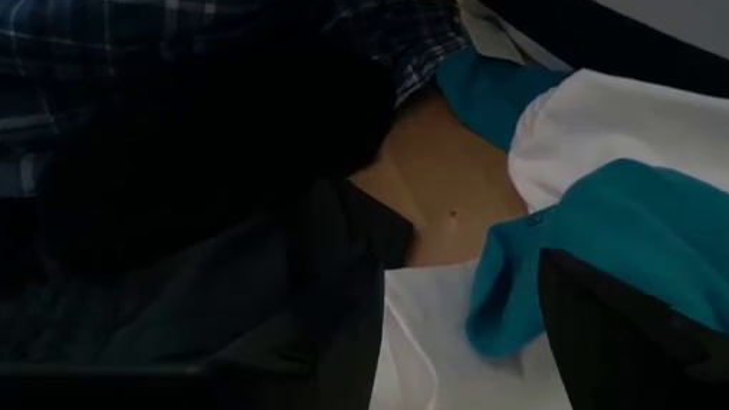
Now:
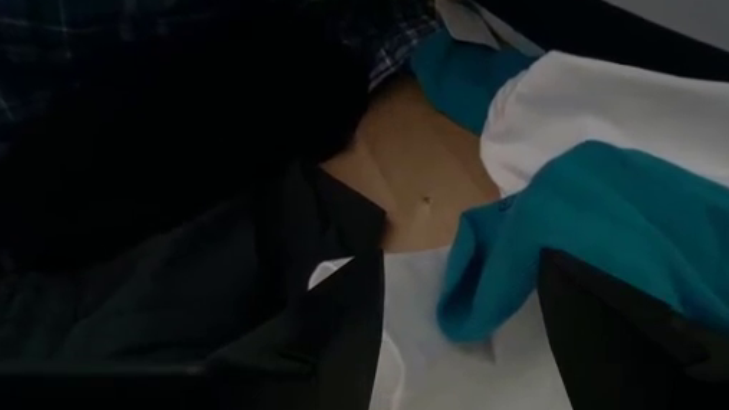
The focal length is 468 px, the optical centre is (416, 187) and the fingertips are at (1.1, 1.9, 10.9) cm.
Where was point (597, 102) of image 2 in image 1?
[628, 121]
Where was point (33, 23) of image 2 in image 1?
[79, 42]
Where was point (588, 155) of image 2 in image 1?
[620, 173]
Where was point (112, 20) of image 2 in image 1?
[154, 40]
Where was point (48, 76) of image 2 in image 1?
[91, 93]
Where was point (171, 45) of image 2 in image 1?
[209, 64]
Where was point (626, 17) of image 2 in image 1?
[656, 36]
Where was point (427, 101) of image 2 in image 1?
[454, 116]
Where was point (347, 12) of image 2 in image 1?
[375, 28]
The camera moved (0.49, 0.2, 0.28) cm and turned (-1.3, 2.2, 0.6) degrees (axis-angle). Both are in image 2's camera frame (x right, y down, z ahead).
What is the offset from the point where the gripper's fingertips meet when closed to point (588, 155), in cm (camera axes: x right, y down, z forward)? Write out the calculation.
Match in image 1: (620, 173)
Lens distortion: small
With the camera's turn undone = (620, 173) rotated by (1.3, -2.2, -0.6) degrees = (599, 161)
Disparity in x = 599 - 588 = 11 px
Pixels from centre = 599 - 416 = 183 px
Depth = (focal length * move right - pixels from centre * move ahead) / disparity = (468 * 0.49 - 183 * 0.28) / 11 = (229.32 - 51.24) / 11 = 178.08 / 11 = 16.2 cm
Right of the camera = (x - centre x) * depth / focal length = (588 - 416) * 16.2 / 468 = 6.0 cm
Down from the camera = (y - centre y) * depth / focal length = (155 - 187) * 16.2 / 468 = -1.1 cm
From the fingertips = (right, down, depth) - fingertips = (6.0, -1.1, 16.2) - (1.1, 1.9, 10.9) = (4.9, -3.0, 5.3) cm
Between the fingers? no
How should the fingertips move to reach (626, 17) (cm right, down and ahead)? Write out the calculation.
Match in image 1: (656, 36)
Lens distortion: small
With the camera's turn undone = (656, 36) rotated by (1.3, -2.2, -0.6) degrees = (634, 25)
Disparity in x = 634 - 626 = 8 px, too small to triangulate
Depth ~ 19.1 cm
Right of the camera = (x - centre x) * depth / focal length = (626 - 416) * 19.1 / 468 = 8.6 cm
Down from the camera = (y - centre y) * depth / focal length = (17 - 187) * 19.1 / 468 = -6.9 cm
From the fingertips = (right, down, depth) - fingertips = (8.6, -6.9, 19.1) - (1.1, 1.9, 10.9) = (7.5, -8.8, 8.2) cm
Between the fingers? no
